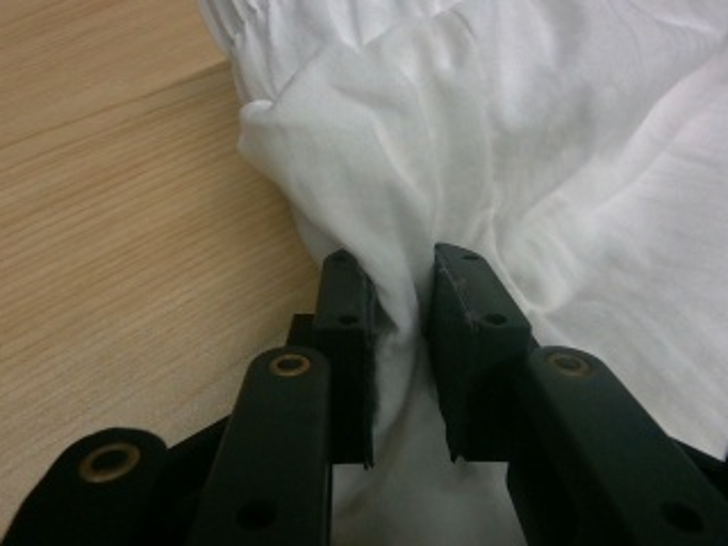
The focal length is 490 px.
> At what distance from the camera does the spot at column 383, row 499 appear in metres? Digits only.
0.083
> Of the spot at column 483, row 342 and the white cloth located at column 581, row 171, which has the smaller depth?
spot at column 483, row 342
> Length of the straight line joining the white cloth located at column 581, row 171 and the spot at column 510, row 64 in metres? Digits only.
0.032
> Distance from the spot at column 394, row 456 to the spot at column 383, row 499 in metres? Digits only.
0.007
> ok so the spot at column 708, row 244 and the spot at column 374, row 433, which one is further away from the camera in this shot
spot at column 708, row 244
> From where the camera sits, does the spot at column 510, row 64 lie nearer than the spot at column 271, row 385? (Y/N)
N.
